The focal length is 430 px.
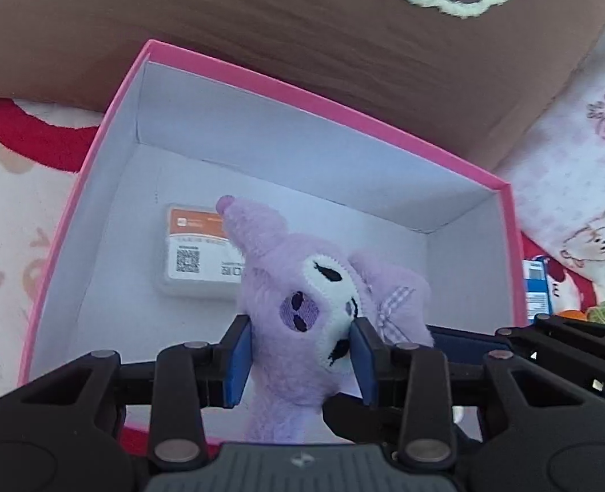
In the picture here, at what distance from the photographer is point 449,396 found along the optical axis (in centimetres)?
7.8

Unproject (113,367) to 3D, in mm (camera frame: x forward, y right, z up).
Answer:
(87, -43, -28)

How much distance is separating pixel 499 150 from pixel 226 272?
0.264 meters

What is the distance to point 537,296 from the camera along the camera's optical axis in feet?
1.373

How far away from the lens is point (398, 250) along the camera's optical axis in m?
0.378

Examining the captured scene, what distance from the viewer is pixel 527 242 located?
0.473 meters

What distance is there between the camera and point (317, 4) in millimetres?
241

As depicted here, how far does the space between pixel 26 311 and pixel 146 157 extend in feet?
0.487

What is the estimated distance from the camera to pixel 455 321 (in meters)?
0.333

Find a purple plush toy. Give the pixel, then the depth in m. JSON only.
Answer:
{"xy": [296, 298], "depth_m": 0.149}

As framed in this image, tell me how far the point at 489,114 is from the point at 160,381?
316mm

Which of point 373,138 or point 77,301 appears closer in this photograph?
point 77,301

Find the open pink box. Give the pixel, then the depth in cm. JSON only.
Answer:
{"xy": [296, 149], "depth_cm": 30.5}

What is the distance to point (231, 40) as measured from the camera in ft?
0.832

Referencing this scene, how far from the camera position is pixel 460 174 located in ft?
1.005

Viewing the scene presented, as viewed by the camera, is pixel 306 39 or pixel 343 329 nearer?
pixel 343 329

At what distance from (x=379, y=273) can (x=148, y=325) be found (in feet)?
0.552

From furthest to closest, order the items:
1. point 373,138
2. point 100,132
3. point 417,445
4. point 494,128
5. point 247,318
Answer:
point 494,128 → point 373,138 → point 100,132 → point 247,318 → point 417,445

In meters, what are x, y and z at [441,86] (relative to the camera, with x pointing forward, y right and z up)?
(0.285, 0.102, 0.116)
